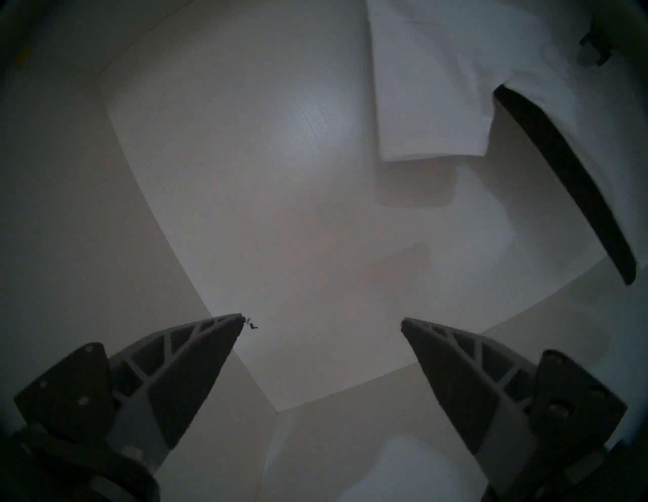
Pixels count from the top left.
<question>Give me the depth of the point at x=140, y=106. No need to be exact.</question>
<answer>45 centimetres</answer>
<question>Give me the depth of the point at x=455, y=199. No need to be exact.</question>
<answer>47 centimetres</answer>
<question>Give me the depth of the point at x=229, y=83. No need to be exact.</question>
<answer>44 centimetres</answer>
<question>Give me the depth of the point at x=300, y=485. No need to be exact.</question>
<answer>41 centimetres</answer>
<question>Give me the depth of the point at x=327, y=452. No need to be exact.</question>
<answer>46 centimetres</answer>
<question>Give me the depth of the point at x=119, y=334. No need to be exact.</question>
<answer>34 centimetres</answer>
